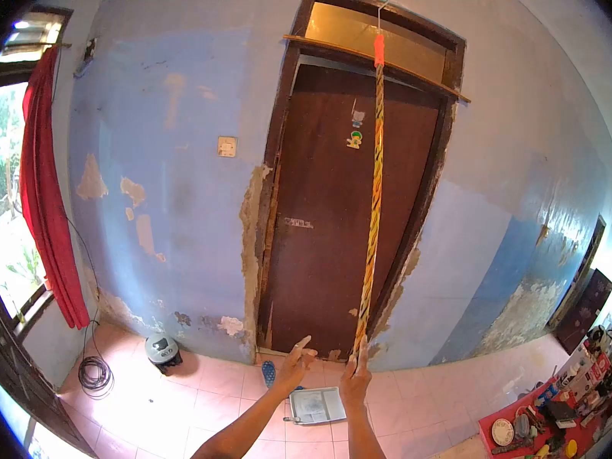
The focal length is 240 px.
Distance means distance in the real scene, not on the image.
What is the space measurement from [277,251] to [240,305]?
37.8cm

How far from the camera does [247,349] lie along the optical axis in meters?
1.42

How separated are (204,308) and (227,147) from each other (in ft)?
3.06

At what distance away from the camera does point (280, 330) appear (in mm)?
1569

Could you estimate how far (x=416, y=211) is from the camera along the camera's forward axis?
3.623 feet

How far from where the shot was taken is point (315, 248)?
1.31m

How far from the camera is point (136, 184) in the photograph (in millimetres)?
961

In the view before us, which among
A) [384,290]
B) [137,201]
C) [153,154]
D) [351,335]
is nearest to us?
[153,154]

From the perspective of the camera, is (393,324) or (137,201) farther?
(393,324)

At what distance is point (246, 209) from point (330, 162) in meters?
0.46

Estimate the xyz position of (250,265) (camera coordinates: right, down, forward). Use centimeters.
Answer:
(-28.1, 17.9, 115.9)

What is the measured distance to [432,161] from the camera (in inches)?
39.55

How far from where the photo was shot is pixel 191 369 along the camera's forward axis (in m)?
1.28

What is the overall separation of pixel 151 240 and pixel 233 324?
2.282ft

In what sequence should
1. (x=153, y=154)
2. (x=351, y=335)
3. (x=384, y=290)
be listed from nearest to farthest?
(x=153, y=154), (x=384, y=290), (x=351, y=335)

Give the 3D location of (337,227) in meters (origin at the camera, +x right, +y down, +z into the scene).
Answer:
(0.165, -0.012, 1.244)

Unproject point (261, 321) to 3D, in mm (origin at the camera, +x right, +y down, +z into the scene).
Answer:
(-325, 654, 1578)

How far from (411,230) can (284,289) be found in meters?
0.83

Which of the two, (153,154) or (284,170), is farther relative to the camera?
(284,170)

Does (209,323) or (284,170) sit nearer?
(284,170)

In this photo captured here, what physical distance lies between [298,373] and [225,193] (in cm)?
82.4

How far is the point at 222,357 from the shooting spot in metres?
1.43

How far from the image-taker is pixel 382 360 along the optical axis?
1.50 meters
